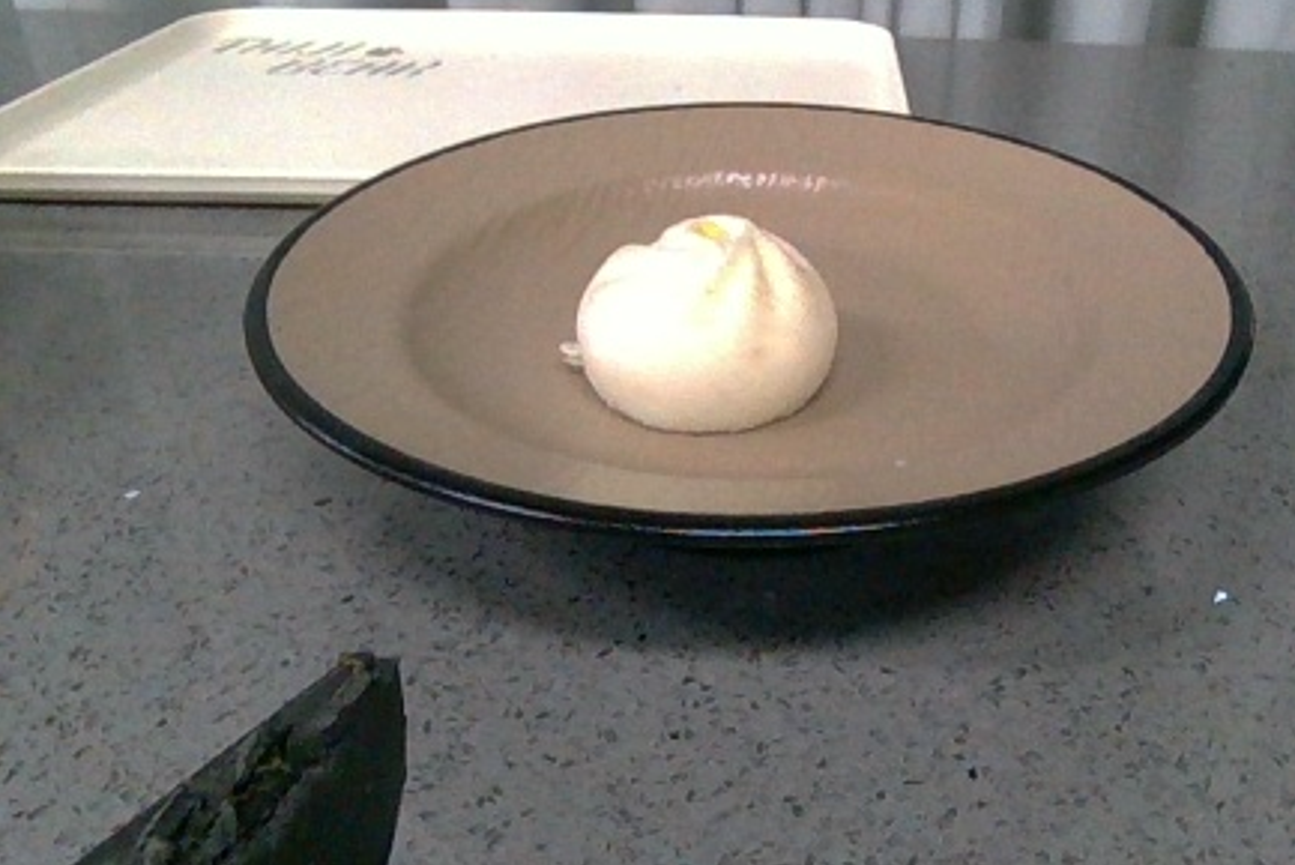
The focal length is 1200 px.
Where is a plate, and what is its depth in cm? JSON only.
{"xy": [1066, 339], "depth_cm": 28.3}
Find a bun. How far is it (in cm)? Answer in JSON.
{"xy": [701, 327], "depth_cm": 24.7}
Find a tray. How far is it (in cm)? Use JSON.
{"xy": [402, 97], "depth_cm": 56.7}
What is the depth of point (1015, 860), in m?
0.20
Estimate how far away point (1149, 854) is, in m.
0.20
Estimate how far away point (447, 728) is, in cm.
21.8
